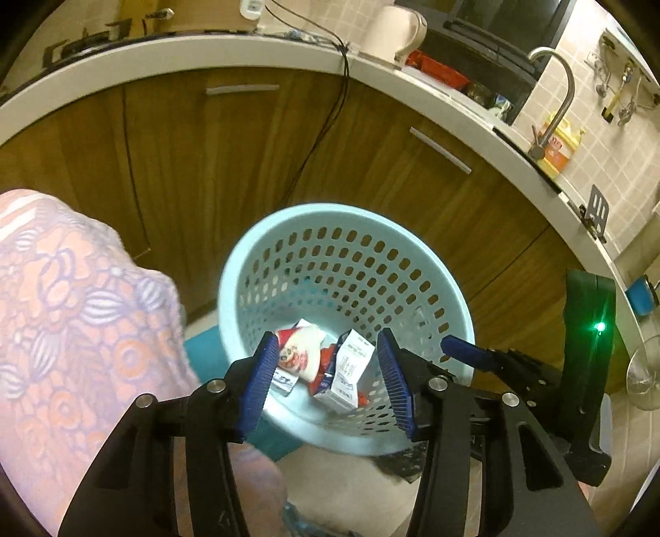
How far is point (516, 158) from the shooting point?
30.2 centimetres

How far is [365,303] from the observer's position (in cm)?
40.3

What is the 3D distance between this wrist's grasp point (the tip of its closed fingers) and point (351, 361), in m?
0.266

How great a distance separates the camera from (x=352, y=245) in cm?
33.9

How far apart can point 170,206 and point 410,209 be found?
0.489 m

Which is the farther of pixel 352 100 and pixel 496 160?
pixel 352 100

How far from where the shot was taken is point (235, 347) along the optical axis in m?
0.168

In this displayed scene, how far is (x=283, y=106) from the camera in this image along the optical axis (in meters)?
0.413

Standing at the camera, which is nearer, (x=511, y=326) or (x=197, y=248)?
(x=511, y=326)

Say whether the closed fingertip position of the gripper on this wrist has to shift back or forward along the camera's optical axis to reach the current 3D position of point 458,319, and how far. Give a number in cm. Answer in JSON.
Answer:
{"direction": "forward", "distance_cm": 13.8}

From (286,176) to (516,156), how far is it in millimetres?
512

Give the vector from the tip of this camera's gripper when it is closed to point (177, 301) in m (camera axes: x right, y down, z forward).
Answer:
(-0.112, -0.015, 0.031)

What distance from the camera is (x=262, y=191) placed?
0.574m

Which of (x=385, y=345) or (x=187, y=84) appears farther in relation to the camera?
(x=187, y=84)

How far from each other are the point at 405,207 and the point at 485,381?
1.656ft

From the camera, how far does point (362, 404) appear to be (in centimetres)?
34.0

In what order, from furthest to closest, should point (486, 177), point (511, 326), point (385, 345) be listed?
point (511, 326)
point (486, 177)
point (385, 345)

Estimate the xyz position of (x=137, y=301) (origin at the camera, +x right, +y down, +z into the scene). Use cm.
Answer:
(-11.8, 1.7, 12.3)

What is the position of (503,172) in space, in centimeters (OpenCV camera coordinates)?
(29.6, -17.3, 33.2)

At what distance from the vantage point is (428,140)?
1.324 feet

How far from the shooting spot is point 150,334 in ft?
0.389

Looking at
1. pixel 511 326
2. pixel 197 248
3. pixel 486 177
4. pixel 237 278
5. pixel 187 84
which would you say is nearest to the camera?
pixel 237 278

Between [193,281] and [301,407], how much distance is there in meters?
0.458

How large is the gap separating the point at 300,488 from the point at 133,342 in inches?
29.20

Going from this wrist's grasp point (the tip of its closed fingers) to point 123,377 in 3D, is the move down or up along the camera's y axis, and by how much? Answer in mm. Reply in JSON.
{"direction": "down", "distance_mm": 19}

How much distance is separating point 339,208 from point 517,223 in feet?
1.102

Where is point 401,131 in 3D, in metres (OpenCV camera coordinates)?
(0.143, -0.285, 0.437)
